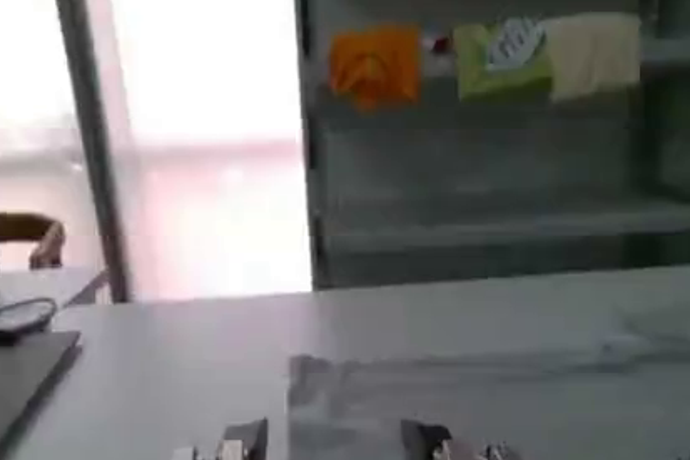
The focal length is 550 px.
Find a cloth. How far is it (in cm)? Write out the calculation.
Location: (373, 54)
Endpoints: (329, 68), (418, 68)
Size in the image = 418 − 329 = 89 px
Physical size ≈ 18.2 cm
Distance = focal length × physical size / size in the image = 550 × 18.2 / 89 = 112.5 cm
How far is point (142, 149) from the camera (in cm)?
178.0
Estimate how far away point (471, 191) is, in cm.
158.6
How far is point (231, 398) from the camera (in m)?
0.474
